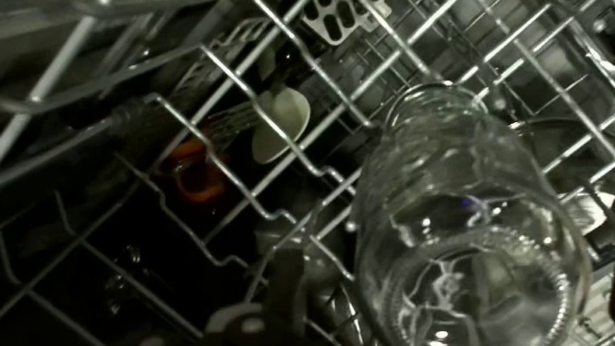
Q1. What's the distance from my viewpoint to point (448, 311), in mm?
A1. Around 175 mm

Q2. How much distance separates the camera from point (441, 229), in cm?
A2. Around 17.2 cm

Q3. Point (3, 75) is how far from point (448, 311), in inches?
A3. Around 10.8 in

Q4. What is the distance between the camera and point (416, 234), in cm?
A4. Around 17.6 cm

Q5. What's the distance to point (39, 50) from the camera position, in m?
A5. Around 0.349 m

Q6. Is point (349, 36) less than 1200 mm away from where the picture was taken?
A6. Yep

